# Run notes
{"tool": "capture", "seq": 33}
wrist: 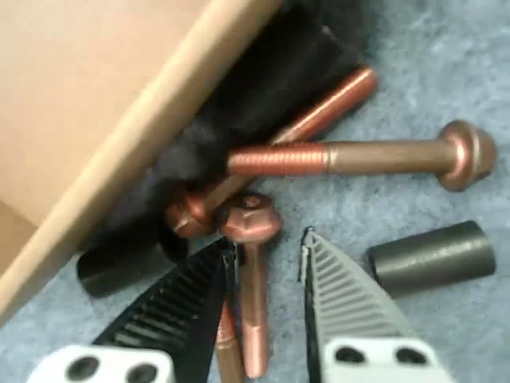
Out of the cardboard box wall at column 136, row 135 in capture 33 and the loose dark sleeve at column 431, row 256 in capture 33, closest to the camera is the cardboard box wall.
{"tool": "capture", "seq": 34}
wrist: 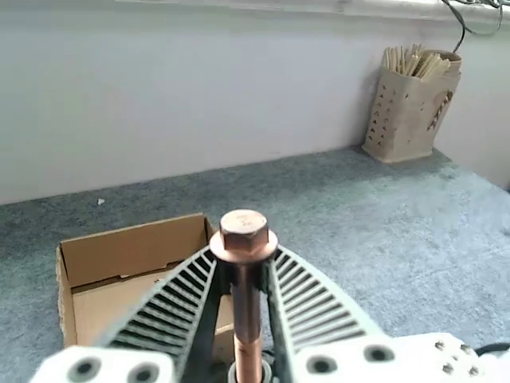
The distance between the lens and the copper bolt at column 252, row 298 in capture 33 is 12.7 centimeters.
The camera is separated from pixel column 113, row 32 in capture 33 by 10.9 centimeters.
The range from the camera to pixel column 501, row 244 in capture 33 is 12.2 centimeters.
